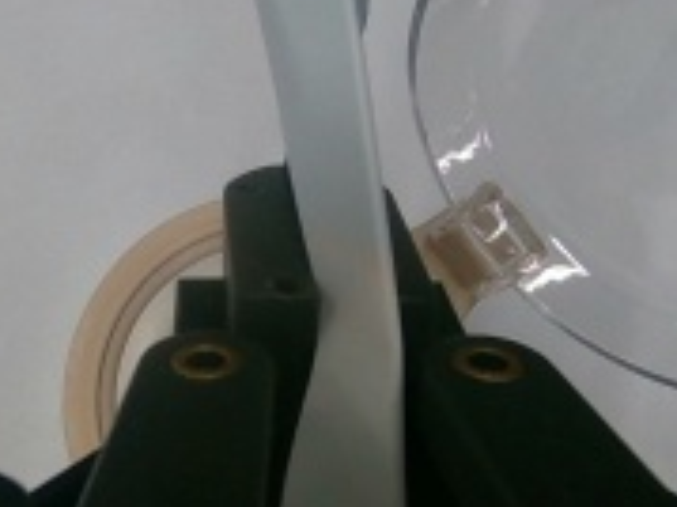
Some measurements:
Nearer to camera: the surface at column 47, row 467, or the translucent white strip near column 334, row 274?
The translucent white strip near column 334, row 274, by the look of it.
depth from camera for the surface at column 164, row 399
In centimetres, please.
Looks like 7.2 centimetres.
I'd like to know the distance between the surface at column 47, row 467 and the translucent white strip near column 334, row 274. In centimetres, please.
It comes to 17.3 centimetres.
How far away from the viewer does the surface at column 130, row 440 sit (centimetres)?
I'd say 6.6 centimetres.
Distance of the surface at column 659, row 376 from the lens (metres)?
0.136 metres from the camera.
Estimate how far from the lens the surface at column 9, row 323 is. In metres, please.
Close to 0.236 metres.
